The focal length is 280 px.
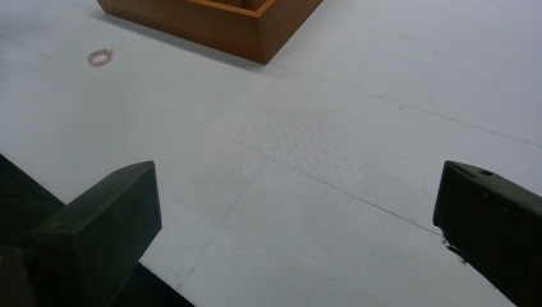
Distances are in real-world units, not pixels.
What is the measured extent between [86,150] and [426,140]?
0.923 ft

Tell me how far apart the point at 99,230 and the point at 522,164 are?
9.63 inches

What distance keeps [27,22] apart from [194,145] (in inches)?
13.72

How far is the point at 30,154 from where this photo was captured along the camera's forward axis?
0.818 ft

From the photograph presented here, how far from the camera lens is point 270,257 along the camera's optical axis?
0.579 feet

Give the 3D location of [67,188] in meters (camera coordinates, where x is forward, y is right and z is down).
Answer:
(0.225, -0.166, 0.029)

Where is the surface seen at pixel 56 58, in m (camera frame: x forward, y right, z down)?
(0.324, -0.251, -0.111)

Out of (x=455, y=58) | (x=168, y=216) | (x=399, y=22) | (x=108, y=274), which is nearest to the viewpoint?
(x=108, y=274)

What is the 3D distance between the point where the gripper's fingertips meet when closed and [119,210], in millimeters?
65

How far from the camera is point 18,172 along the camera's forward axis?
0.239 meters

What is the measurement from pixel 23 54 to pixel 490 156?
0.491 metres

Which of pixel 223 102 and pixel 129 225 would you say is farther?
pixel 223 102

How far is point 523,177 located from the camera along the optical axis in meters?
0.183

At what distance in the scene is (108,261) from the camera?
63 millimetres

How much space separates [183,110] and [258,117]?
0.235ft

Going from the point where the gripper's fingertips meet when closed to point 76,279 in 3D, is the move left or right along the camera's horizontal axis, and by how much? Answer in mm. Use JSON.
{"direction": "left", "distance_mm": 47}

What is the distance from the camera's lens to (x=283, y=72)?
26.2 centimetres

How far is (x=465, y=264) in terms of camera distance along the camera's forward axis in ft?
0.524

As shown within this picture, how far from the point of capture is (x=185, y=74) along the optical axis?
27.8 cm

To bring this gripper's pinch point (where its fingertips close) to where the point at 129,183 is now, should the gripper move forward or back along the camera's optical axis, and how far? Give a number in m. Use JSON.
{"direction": "back", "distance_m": 0.040}

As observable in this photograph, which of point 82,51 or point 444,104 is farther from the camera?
point 82,51

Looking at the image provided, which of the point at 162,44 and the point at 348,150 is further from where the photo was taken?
the point at 162,44

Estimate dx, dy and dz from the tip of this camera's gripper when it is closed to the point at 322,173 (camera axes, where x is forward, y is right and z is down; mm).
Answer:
(89, 29, 8)

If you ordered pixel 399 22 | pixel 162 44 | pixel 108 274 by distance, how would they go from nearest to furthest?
pixel 108 274, pixel 399 22, pixel 162 44

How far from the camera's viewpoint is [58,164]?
240 millimetres

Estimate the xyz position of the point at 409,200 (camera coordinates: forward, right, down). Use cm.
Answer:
(18.4, 9.2, 3.1)

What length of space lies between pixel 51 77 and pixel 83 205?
32.9 cm
